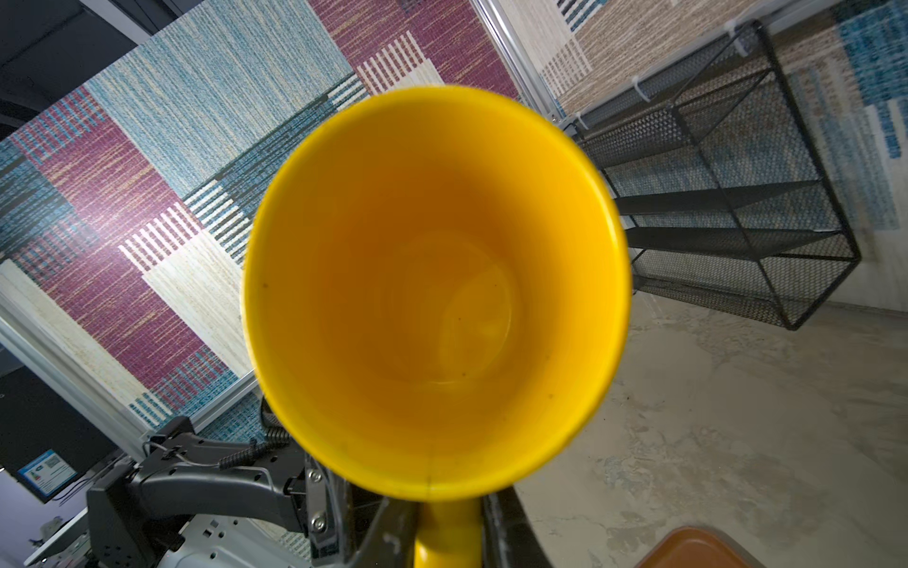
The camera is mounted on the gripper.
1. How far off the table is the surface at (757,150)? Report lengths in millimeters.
It's 228 millimeters up.
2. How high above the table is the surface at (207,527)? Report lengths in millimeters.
Its height is 323 millimeters.
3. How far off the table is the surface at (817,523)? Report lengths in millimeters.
Its height is 0 millimeters.
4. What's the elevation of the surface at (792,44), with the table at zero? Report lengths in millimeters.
Its height is 334 millimeters.
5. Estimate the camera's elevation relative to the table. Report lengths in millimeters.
The camera is at 445 millimeters.
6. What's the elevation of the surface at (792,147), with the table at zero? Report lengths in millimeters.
It's 221 millimeters up.
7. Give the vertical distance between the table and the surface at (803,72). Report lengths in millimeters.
It's 302 millimeters up.
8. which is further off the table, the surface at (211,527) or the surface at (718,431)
It's the surface at (211,527).
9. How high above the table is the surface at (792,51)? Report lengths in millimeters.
It's 327 millimeters up.
